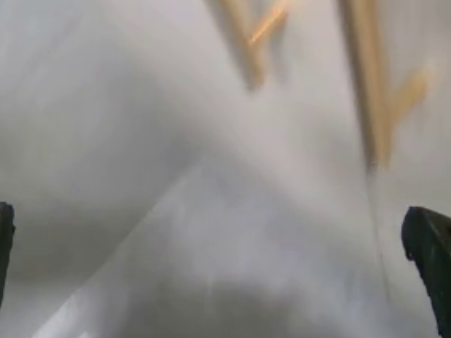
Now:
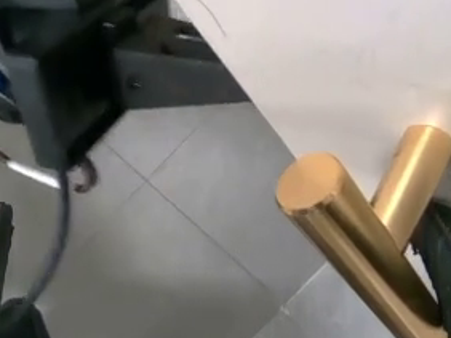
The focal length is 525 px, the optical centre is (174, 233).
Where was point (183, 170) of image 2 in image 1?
[33, 98]
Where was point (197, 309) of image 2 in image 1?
[60, 229]
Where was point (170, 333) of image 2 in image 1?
[35, 254]
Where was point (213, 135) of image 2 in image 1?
[61, 61]
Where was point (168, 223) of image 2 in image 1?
[23, 150]
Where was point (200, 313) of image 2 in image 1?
[63, 232]
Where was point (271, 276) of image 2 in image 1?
[129, 193]
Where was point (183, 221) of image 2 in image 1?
[38, 148]
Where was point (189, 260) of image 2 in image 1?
[48, 184]
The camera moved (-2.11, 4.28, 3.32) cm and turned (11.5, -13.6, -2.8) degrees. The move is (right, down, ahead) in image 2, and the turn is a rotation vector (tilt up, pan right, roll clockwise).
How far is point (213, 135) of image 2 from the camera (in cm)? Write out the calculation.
Same point in image 1: (61, 61)
Lens distortion: small
With the camera's turn undone = (61, 61) rotated by (-11.5, 13.6, 2.8) degrees = (195, 173)
Parallax in y = 173 - 135 = 38 px
Pixels from centre = 173 - 233 = -60 px
Depth = (focal length * move down - pixels from centre * move ahead) / parallax = (525 * 4.28 - (-60) * 3.32) / 38 = (2247 - (-199.2)) / 38 = 2446.2 / 38 = 64.4 cm
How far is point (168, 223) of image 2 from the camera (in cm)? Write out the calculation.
Same point in image 1: (23, 150)
Lens distortion: small
With the camera's turn undone = (23, 150) rotated by (-11.5, 13.6, 2.8) degrees = (154, 254)
Parallax in y = 254 - 223 = 31 px
Pixels from centre = 254 - 233 = 21 px
Depth = (focal length * move down - pixels from centre * move ahead) / parallax = (525 * 4.28 - 21 * 3.32) / 31 = (2247 - 69.72) / 31 = 2177.28 / 31 = 70.2 cm
